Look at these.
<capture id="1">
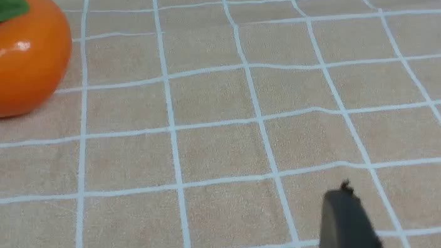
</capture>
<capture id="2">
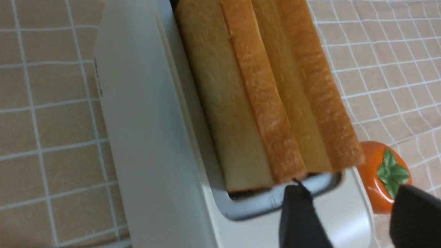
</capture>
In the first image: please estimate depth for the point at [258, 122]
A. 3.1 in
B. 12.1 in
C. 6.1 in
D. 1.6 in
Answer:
B. 12.1 in
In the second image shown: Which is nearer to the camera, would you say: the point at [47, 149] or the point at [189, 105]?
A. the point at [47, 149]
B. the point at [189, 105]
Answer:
B. the point at [189, 105]
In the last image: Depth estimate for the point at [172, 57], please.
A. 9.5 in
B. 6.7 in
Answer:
B. 6.7 in
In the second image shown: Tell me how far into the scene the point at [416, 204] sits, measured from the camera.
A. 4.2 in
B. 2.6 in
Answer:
A. 4.2 in
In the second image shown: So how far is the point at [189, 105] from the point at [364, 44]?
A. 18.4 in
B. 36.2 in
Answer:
A. 18.4 in
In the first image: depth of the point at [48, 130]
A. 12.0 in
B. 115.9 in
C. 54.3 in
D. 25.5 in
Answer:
A. 12.0 in
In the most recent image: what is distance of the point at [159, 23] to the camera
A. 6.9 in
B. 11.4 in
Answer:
A. 6.9 in
